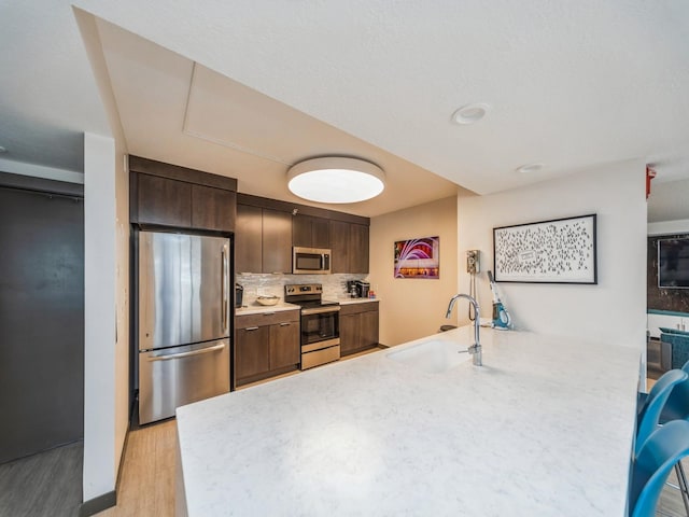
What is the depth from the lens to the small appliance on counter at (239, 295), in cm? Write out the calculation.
Edge pixels: (238, 283), (238, 308)
Real size across the line of sight ≈ 30.9 cm
Size in pixels = 308 - 283 = 25 px
Focal length ≈ 280 px
Distance from the camera = focal length × real size / size in pixels = 280 × 30.9 / 25 = 346.1 cm
